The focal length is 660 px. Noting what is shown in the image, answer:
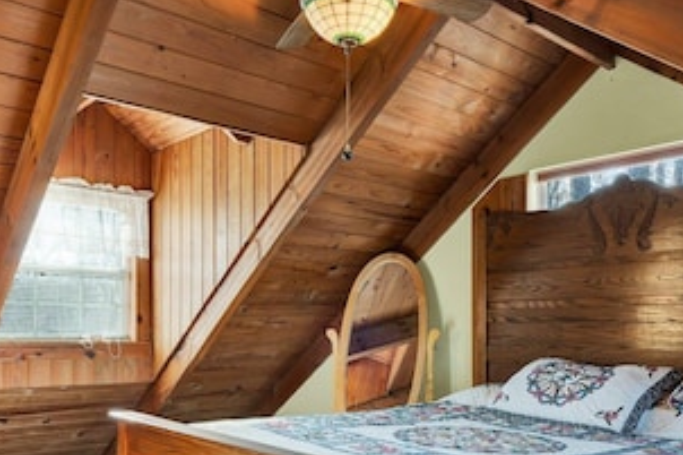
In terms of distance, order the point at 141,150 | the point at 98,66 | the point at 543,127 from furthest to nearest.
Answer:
the point at 141,150 → the point at 543,127 → the point at 98,66

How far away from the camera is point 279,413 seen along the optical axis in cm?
480

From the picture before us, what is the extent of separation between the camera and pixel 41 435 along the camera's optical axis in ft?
13.7

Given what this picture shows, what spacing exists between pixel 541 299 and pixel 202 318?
1.99 m

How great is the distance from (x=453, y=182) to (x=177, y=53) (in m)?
1.86

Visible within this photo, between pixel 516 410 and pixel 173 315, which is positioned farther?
pixel 173 315

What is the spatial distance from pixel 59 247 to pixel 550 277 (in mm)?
2995

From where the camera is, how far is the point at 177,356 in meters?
4.24

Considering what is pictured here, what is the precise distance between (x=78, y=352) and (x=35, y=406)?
43 cm

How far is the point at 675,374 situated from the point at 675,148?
1070 millimetres

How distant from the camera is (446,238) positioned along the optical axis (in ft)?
13.2

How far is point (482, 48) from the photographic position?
329 centimetres

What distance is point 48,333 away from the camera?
409 cm

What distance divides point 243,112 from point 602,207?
1.78 meters

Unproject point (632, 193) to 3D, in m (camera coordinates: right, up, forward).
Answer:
(1.36, 0.14, 3.24)

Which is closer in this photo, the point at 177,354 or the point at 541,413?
the point at 541,413

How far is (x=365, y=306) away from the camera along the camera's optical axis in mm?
4138

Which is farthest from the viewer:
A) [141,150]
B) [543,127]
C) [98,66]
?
[141,150]

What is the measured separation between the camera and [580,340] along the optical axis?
3295 mm

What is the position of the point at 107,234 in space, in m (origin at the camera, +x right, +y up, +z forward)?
(-1.59, -0.06, 4.47)

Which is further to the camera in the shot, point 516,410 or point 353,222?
point 353,222

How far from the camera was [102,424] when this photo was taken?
439 centimetres

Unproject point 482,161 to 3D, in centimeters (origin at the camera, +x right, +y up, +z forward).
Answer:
(80, 35, 393)
